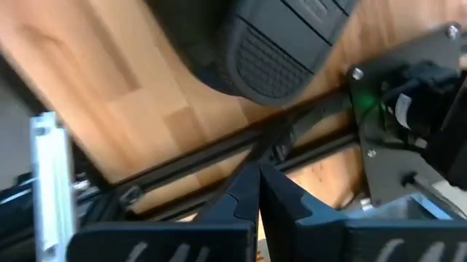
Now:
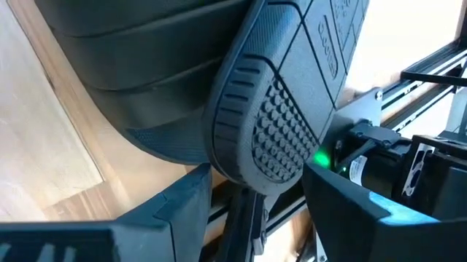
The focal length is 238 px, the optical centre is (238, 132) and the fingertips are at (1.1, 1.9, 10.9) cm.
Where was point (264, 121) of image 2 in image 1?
[244, 53]
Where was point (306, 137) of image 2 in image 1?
[293, 65]
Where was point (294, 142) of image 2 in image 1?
[278, 69]
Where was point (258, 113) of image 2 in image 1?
[238, 48]
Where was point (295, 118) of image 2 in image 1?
[276, 52]
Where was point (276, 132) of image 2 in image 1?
[256, 60]
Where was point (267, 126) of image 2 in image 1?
[247, 57]
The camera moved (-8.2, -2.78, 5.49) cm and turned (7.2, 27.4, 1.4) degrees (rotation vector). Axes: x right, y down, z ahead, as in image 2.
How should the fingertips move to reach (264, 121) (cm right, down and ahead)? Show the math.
In image 1: (244, 53)
Lens distortion: small
With the camera's turn undone = (244, 53) rotated by (-7.2, -27.4, -1.4) degrees = (122, 80)
Disparity in x = 122 - 264 = -142 px
Pixels from centre = 122 - 238 = -116 px
Depth = (focal length × move right - pixels from centre × move ahead) / disparity = (238 × (-8.2) - (-116) × 5.49) / (-142) = (-1951.6 - (-636.84)) / (-142) = -1314.76 / (-142) = 9.3 cm
Right of the camera = (x - centre x) × depth / focal length = (264 - 238) × 9.3 / 238 = 1.0 cm
Down from the camera = (y - centre y) × depth / focal length = (121 - 132) × 9.3 / 238 = -0.4 cm
Offset = (right, down, depth) - fingertips = (1.0, -0.4, 9.3) - (1.1, 1.9, 10.9) = (-0.1, -2.3, -1.6) cm
Would the fingertips close on that exact spot? no
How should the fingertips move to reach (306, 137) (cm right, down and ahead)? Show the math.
In image 1: (293, 65)
Lens distortion: small
With the camera's turn undone = (293, 65) rotated by (-7.2, -27.4, -1.4) degrees = (176, 97)
Disparity in x = 176 - 306 = -130 px
Pixels from centre = 176 - 238 = -62 px
Depth = (focal length × move right - pixels from centre × move ahead) / disparity = (238 × (-8.2) - (-62) × 5.49) / (-130) = (-1951.6 - (-340.38)) / (-130) = -1611.22 / (-130) = 12.4 cm
Right of the camera = (x - centre x) × depth / focal length = (306 - 238) × 12.4 / 238 = 3.5 cm
Down from the camera = (y - centre y) × depth / focal length = (137 - 132) × 12.4 / 238 = 0.3 cm
Offset = (right, down, depth) - fingertips = (3.5, 0.3, 12.4) - (1.1, 1.9, 10.9) = (2.4, -1.6, 1.5) cm
Would the fingertips close on that exact spot? no
